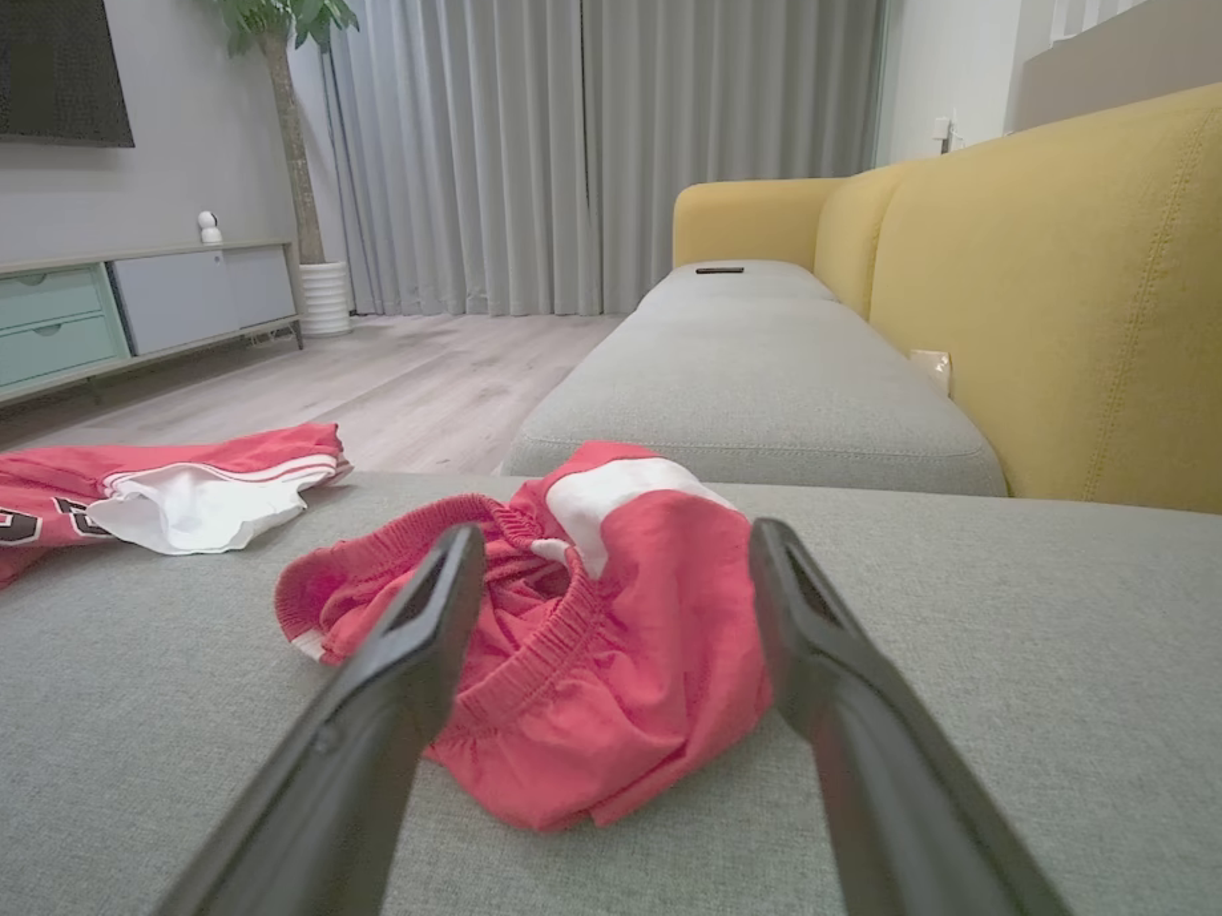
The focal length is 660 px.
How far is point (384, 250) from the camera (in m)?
4.047
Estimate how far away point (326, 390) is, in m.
2.430
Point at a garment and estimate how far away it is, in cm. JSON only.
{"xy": [614, 687], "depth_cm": 22.6}
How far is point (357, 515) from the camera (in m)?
0.460
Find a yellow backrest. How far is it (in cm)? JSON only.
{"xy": [1170, 262], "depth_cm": 52.1}
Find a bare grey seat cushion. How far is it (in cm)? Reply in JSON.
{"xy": [1182, 672], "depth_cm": 28.3}
